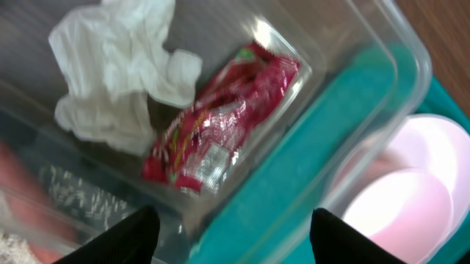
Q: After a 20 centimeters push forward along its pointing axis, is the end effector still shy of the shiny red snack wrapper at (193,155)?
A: No
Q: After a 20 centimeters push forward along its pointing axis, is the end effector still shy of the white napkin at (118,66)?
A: No
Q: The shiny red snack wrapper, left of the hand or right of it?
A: Left
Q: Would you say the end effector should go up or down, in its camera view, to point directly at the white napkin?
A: Up
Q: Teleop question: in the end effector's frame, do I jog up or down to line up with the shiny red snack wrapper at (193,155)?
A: Down
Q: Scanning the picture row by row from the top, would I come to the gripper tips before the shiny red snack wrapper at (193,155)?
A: No
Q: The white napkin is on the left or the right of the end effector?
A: Left
